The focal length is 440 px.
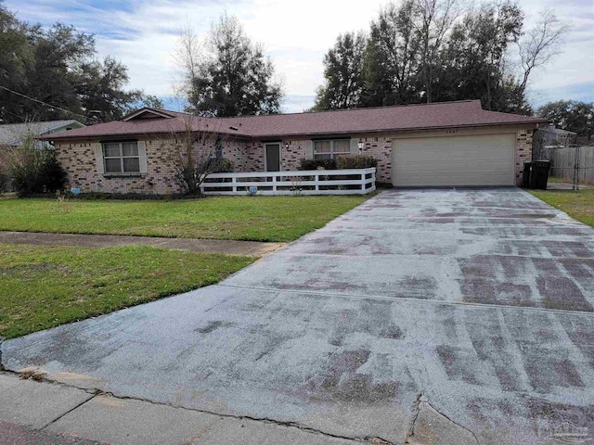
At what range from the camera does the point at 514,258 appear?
6539 mm

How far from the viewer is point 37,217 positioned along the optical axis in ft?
39.0

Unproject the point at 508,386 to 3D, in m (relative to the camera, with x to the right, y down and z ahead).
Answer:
(1.49, 1.15, 3.13)

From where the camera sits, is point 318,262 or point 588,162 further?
point 588,162

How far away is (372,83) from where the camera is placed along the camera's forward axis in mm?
36562

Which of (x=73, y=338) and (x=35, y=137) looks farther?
(x=35, y=137)

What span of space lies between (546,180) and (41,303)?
17593 millimetres

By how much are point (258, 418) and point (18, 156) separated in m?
20.4

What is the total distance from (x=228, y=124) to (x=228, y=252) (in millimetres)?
16758

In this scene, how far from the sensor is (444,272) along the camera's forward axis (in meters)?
5.96

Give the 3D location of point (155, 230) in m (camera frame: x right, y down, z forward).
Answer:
(-3.09, 0.17, 9.71)

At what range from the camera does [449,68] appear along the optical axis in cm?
3478

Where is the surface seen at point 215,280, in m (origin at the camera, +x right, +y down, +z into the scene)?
(-1.06, 0.76, 5.82)

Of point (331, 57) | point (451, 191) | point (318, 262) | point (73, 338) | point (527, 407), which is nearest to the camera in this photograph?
point (527, 407)

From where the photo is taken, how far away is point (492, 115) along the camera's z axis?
19.1 m

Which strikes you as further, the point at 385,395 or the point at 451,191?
the point at 451,191

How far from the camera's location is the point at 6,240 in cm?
888

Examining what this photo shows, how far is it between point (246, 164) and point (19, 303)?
17.6 metres

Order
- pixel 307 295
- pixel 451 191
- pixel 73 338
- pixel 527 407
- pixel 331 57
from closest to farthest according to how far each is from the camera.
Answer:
pixel 527 407 → pixel 73 338 → pixel 307 295 → pixel 451 191 → pixel 331 57

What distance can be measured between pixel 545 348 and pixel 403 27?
36.8m

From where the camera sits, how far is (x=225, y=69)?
1549 inches

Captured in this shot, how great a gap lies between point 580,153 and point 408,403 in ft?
73.0

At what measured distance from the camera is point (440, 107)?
22.0 metres
